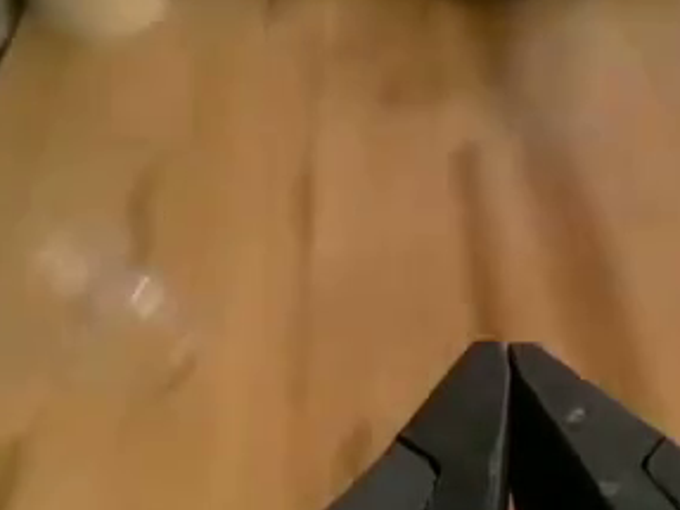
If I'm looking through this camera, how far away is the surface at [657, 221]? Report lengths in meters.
0.452 m.
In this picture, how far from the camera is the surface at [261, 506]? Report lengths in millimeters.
354 mm.
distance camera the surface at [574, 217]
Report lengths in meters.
0.457 m.
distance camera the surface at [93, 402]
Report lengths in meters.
0.394 m.
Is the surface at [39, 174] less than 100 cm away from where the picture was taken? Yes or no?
Yes.
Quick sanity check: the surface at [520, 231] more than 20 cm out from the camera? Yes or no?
Yes.
